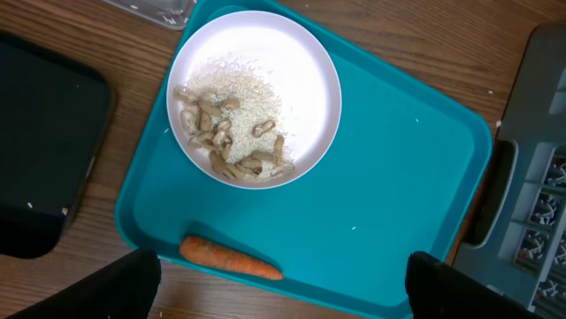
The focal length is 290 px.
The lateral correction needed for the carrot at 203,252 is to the left.
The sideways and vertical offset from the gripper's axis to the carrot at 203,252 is 9 centimetres to the left and 15 centimetres down.
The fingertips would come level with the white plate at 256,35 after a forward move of 26 centimetres.
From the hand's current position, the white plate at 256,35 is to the left.
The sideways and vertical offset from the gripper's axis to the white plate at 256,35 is 3 centimetres to the left and 6 centimetres up.
